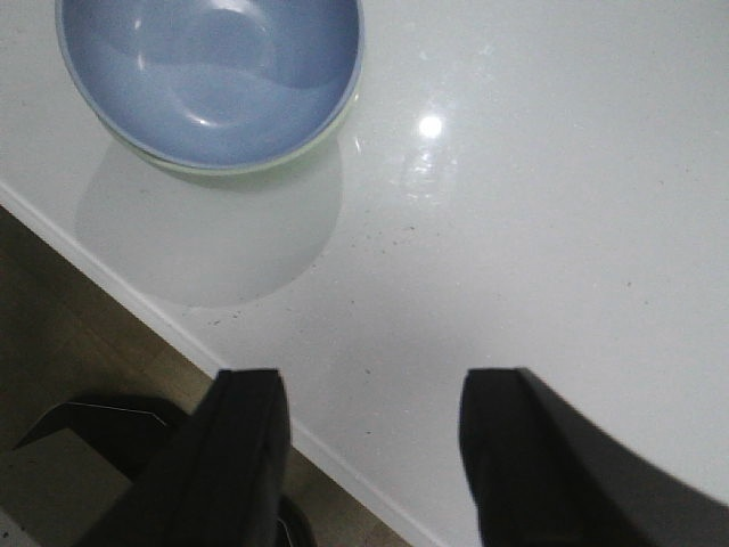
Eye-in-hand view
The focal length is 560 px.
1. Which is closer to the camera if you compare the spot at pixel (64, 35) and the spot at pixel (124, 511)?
The spot at pixel (124, 511) is in front.
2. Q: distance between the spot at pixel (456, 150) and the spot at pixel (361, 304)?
Approximately 4.3 inches.
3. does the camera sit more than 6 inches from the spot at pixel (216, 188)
Yep
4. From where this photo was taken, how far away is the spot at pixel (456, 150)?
Approximately 13.0 inches.
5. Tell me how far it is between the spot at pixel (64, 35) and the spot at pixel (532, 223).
It comes to 9.8 inches.
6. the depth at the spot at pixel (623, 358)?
Roughly 11.6 inches.
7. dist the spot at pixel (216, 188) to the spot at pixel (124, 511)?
Estimated: 10.1 inches.
